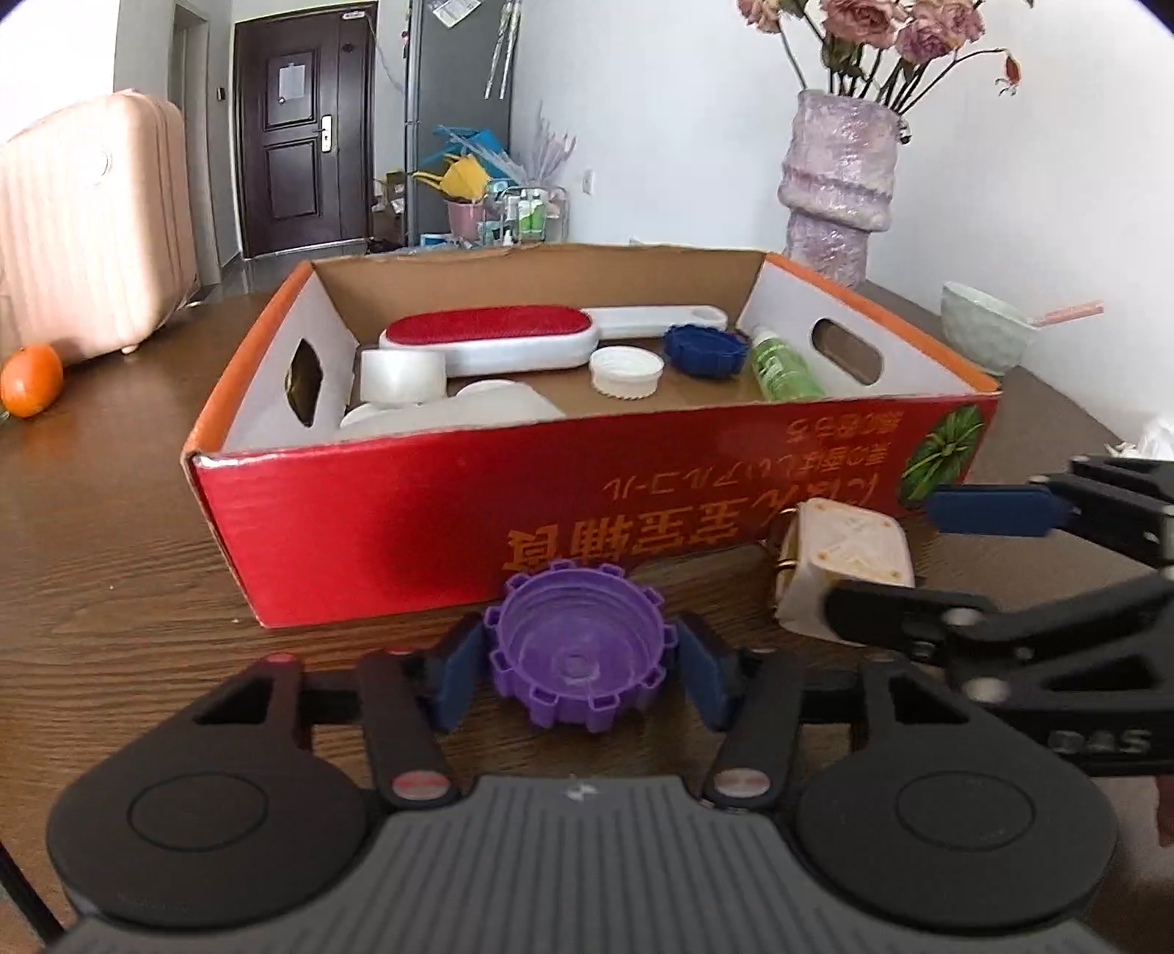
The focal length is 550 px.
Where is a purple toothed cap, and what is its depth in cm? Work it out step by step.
Position in the image: (580, 650)
Opposite edges: (489, 641), (668, 653)
Size in the image = √((668 - 489)² + (653 - 641)²) = 179 px
Real size ≈ 4.7 cm
Distance from the camera = focal length · real size / size in the image = 550 · 4.7 / 179 = 14.4 cm
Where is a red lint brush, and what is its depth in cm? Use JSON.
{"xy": [489, 335], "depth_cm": 30.0}
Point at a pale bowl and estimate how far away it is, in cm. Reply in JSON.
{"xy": [987, 327], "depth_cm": 40.8}
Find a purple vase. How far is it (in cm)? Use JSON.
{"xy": [841, 177], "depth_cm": 46.8}
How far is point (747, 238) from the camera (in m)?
1.016
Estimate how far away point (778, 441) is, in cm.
17.2
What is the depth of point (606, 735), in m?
0.144
